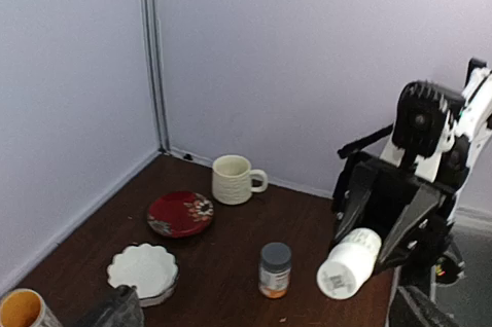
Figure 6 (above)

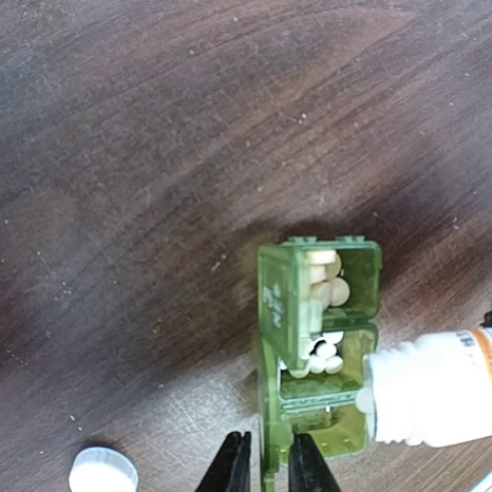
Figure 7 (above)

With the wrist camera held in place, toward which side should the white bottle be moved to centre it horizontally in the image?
left

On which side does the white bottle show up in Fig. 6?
right

